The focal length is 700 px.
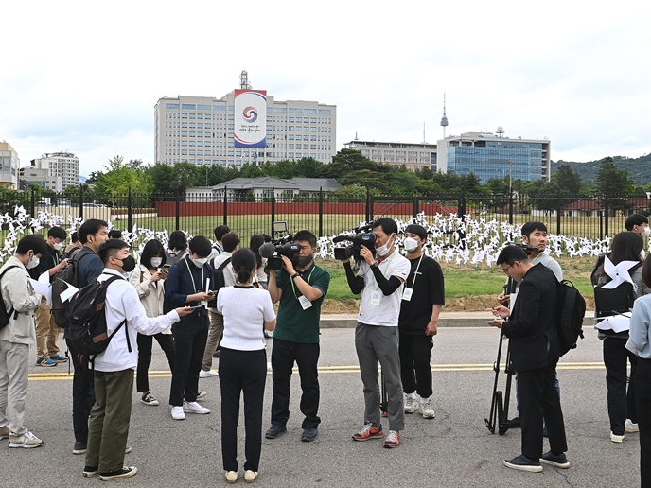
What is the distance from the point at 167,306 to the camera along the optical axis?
7109 millimetres

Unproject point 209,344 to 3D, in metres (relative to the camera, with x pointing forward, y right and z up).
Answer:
(8.49, -1.42, -1.24)

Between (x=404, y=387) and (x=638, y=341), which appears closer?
(x=638, y=341)

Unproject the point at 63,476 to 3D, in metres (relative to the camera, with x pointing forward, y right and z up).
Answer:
(5.32, -2.03, -1.80)

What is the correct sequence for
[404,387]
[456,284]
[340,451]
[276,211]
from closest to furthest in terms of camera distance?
1. [340,451]
2. [404,387]
3. [456,284]
4. [276,211]

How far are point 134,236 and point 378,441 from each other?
601 inches

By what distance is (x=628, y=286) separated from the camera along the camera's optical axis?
6.48 meters

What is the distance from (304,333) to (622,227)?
2733 centimetres

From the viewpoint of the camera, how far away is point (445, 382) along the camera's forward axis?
8.39 meters

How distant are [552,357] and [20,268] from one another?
4683mm

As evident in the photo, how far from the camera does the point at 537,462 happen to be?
5602 millimetres

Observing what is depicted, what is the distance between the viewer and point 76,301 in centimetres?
525

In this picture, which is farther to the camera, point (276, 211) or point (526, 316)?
point (276, 211)

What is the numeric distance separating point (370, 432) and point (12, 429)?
314 centimetres

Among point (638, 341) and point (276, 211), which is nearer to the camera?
point (638, 341)

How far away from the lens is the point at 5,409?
6167 millimetres

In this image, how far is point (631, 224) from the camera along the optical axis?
8.37 metres

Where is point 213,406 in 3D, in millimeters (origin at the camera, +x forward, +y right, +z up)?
(7389, -1197, -1732)

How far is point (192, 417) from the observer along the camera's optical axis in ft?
22.9

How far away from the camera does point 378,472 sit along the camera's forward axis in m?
5.49

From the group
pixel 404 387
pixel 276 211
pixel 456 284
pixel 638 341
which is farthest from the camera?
pixel 276 211

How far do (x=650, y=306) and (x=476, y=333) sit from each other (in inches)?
291

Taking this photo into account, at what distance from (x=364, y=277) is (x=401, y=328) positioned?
80cm
